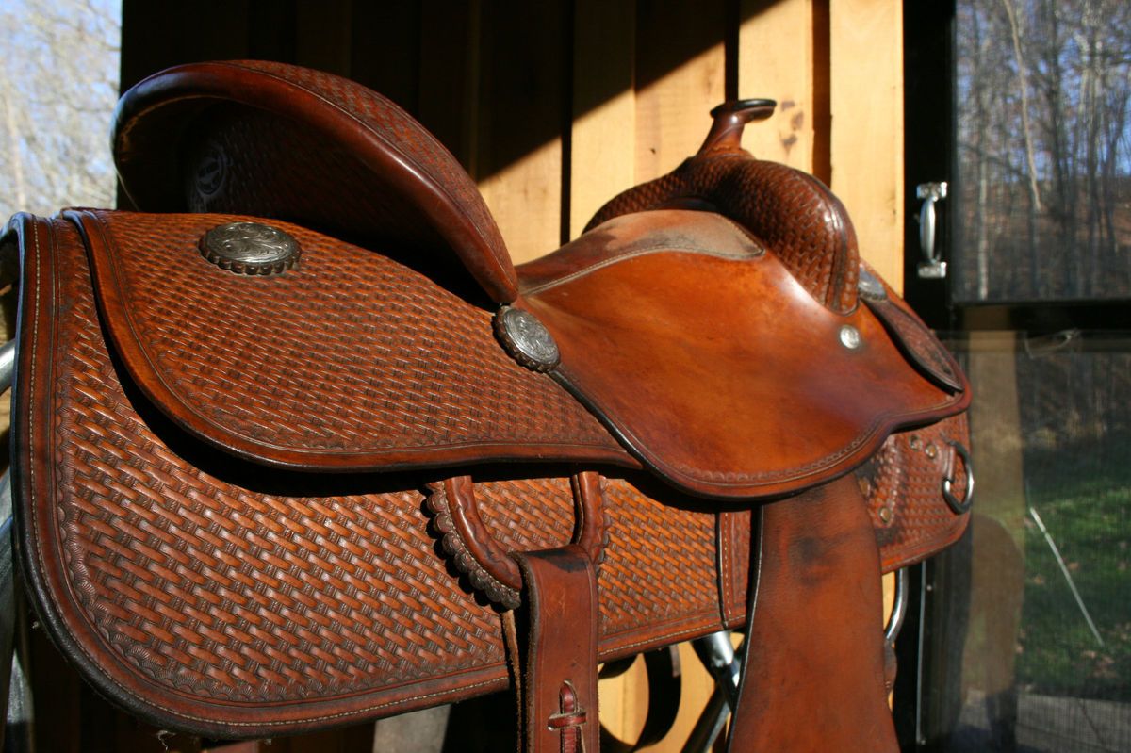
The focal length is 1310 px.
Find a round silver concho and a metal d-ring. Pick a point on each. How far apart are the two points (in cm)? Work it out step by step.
Round silver concho: pixel (250, 249), depth ≈ 68.7 cm
Metal d-ring: pixel (950, 482), depth ≈ 101.1 cm
Offset in the image plane ≈ 48.6 cm
Depth offset = 101.1 − 68.7 = 32.4 cm
Distance = √(offset in the image plane² + depth offset²) = √(48.6² + 32.4²) = 58.4 cm
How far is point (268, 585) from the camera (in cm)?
60.8
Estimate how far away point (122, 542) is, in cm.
57.9
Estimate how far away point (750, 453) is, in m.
0.79
